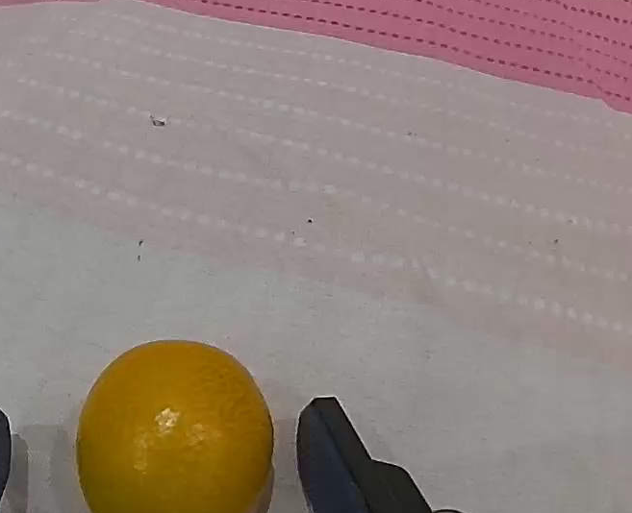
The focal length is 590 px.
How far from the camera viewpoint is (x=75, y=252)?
14.7 cm

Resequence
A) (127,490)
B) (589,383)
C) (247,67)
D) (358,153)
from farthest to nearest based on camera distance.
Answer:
(247,67)
(358,153)
(589,383)
(127,490)

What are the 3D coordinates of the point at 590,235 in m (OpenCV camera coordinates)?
(0.090, -0.006, 0.176)

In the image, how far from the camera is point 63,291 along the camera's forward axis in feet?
0.455

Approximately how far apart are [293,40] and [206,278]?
0.124 m

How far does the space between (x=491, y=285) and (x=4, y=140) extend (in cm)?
15.8

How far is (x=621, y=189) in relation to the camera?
194mm

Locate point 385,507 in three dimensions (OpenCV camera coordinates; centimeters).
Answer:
(1.2, 3.8, 8.5)

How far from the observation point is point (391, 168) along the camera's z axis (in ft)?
0.600

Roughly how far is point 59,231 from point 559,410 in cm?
14.0

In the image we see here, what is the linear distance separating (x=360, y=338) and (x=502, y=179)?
8.1 centimetres

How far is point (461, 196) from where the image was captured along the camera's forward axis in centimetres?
17.9

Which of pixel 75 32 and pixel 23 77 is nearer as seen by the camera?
pixel 23 77

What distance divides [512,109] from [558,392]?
0.117 m

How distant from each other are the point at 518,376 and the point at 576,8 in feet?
0.776

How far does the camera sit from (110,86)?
0.196 m

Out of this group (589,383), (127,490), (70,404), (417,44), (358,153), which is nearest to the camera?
(127,490)

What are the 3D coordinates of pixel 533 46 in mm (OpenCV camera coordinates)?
(107, -94, 252)

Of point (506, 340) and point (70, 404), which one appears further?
point (506, 340)

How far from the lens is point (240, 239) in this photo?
157 mm

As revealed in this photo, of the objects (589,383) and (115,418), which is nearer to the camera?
(115,418)

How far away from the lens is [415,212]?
172 millimetres

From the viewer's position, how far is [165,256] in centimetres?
15.0
